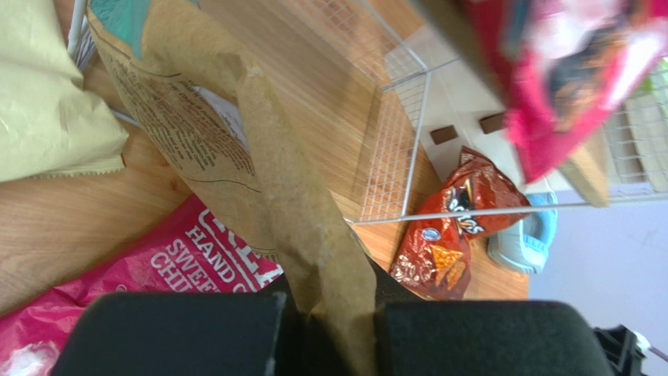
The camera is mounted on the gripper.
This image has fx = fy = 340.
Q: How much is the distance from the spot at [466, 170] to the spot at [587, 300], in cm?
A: Roughly 52.6 cm
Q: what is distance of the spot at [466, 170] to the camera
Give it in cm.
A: Roughly 45.8 cm
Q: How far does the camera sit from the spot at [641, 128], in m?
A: Roughly 0.347 m
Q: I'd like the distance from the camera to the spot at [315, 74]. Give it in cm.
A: Roughly 39.8 cm
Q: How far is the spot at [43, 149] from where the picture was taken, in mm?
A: Roughly 174 mm
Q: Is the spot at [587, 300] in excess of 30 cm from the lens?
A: Yes
